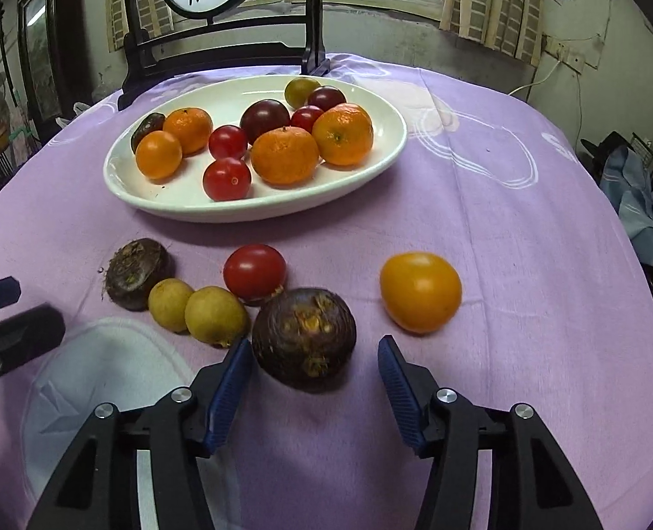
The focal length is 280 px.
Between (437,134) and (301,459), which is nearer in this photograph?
(301,459)

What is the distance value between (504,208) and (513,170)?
7.4 centimetres

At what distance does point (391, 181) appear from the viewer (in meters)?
0.201

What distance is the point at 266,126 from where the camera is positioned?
0.188m

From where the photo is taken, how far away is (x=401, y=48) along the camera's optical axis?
0.733m

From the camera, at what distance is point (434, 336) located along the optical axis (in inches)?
5.14

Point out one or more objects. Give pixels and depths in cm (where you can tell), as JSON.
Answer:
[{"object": "black wooden stand", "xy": [223, 53], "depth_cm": 33.6}, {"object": "dark brown fruit", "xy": [304, 339], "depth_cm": 10.3}, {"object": "white oval plate", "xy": [142, 198]}, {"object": "red tomato", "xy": [255, 273], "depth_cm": 12.3}, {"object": "orange fruit", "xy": [420, 292], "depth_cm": 11.5}]

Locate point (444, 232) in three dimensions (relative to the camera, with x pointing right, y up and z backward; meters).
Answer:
(0.078, 0.021, -0.172)

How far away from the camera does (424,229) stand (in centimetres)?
17.4

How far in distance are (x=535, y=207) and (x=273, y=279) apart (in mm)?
227

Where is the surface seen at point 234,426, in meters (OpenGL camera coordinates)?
(-0.039, -0.070, -0.101)

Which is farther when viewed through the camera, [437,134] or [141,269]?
[437,134]

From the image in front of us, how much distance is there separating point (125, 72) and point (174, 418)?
5.236 ft

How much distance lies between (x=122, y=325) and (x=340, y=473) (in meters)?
0.134

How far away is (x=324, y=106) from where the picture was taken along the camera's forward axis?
0.719ft

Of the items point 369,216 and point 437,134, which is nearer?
point 369,216

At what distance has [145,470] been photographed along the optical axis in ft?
0.263

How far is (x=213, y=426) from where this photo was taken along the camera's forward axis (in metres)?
0.065
